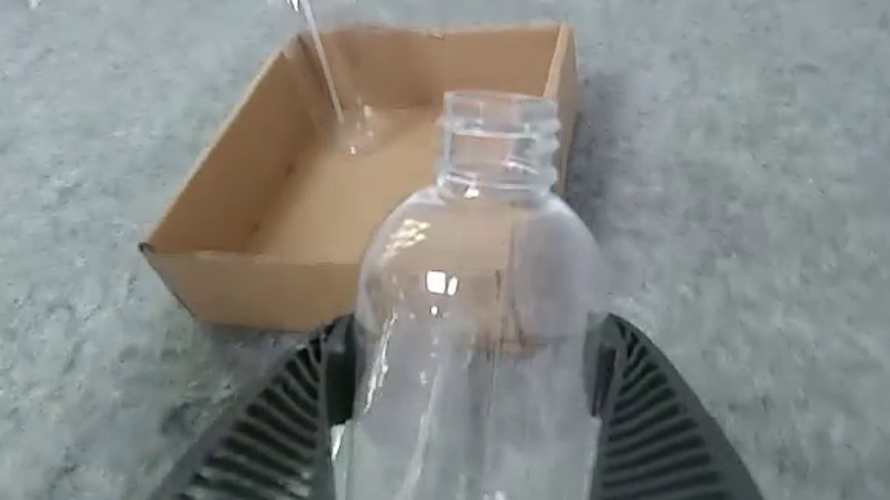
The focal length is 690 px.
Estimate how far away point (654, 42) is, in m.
0.408
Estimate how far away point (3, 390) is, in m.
0.295
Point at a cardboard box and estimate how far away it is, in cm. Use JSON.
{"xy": [273, 241], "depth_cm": 33.7}
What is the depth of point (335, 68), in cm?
36.9
